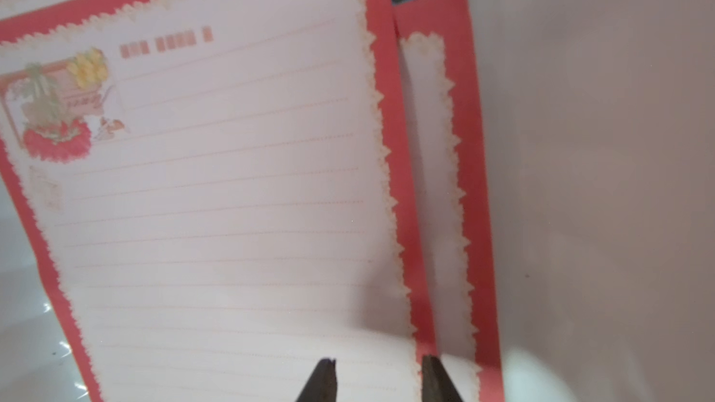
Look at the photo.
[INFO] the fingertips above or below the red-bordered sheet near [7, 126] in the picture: below
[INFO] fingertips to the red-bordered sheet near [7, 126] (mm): 176
